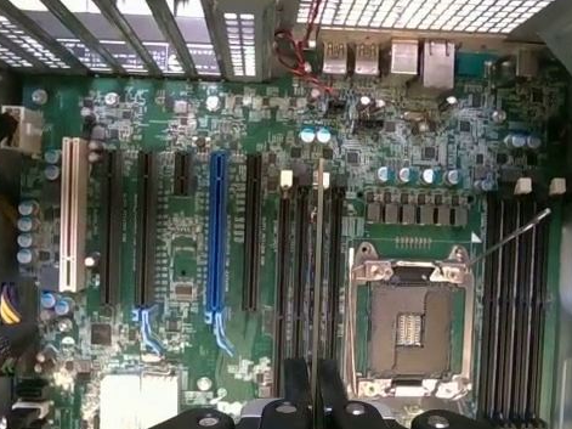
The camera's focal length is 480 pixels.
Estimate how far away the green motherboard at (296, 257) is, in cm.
28.4
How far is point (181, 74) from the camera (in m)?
0.27
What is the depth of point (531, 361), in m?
0.29
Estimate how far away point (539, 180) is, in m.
0.28
